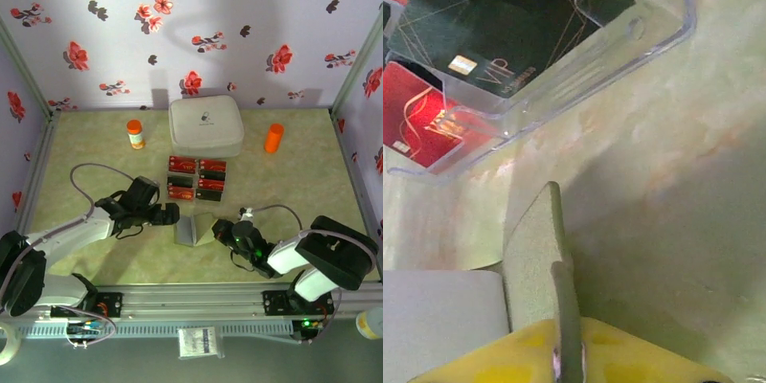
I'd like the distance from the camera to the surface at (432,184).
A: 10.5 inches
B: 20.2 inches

A

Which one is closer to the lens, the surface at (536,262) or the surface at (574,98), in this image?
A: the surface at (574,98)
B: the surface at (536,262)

B

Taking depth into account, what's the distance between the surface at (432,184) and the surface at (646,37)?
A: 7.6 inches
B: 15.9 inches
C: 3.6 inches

A

